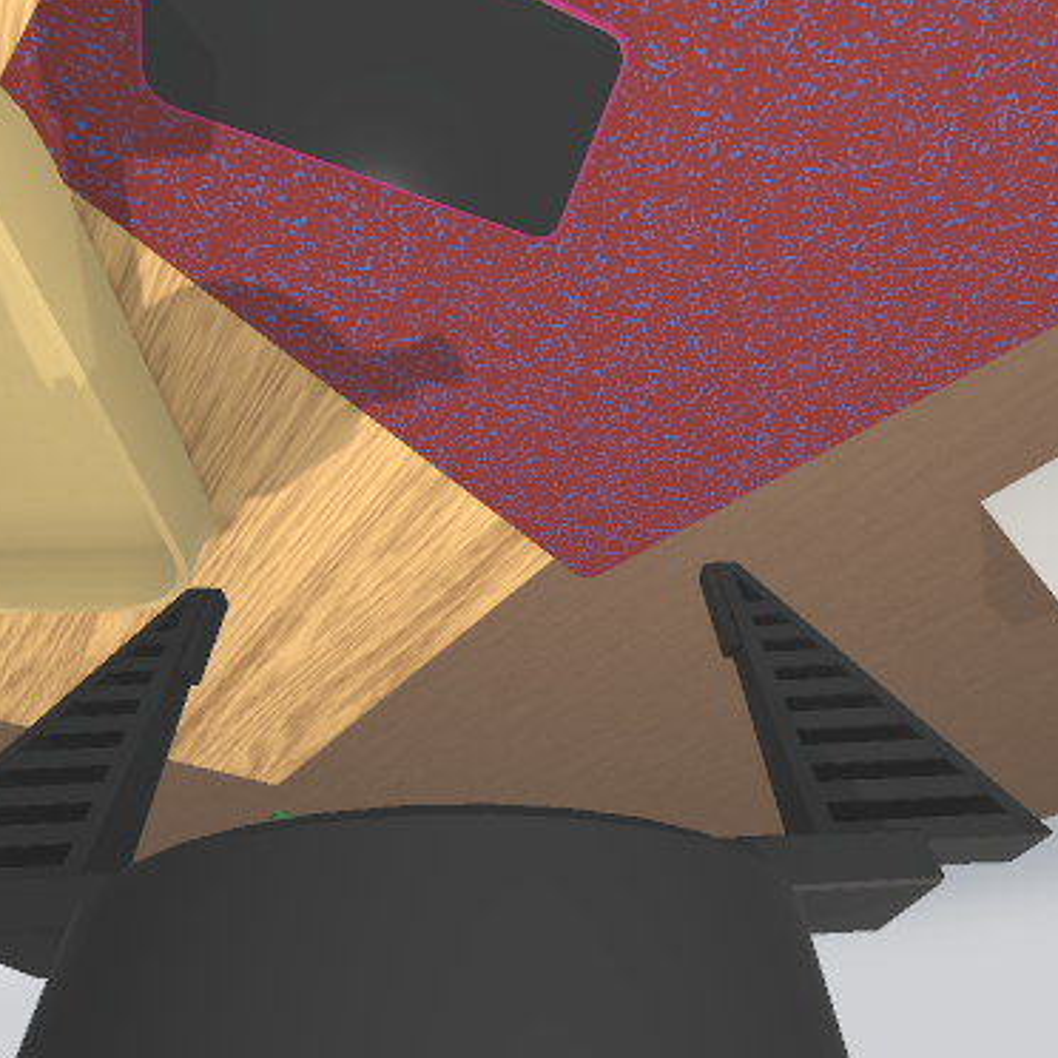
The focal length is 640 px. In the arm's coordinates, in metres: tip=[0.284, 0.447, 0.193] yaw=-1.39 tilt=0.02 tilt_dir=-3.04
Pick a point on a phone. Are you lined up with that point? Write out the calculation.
Phone: at (391, 78)
Going straight down, the gripper lands at: (475, 218)
Error right in the picture ≈ -0.022 m
Error up in the picture ≈ 0.047 m
Picture right, in the arm's axes = (cos(yaw), sin(yaw)) = (cos(-1.39), sin(-1.39)) = (0.180, -0.984)
Picture up, in the arm's axes = (-sin(yaw), cos(yaw)) = (0.984, 0.180)
Move = error right · picture right + error up · picture up = -0.022 · (0.180, -0.984) + 0.047 · (0.984, 0.180) = (0.042, 0.030) m
New position = tip + move = (0.284, 0.447) + (0.042, 0.030) = (0.326, 0.477) m
Length of the move = √(0.042² + 0.030²) = 0.052 m
Lined up (within 0.02 m)? 0.052 ≥ 0.02, so no
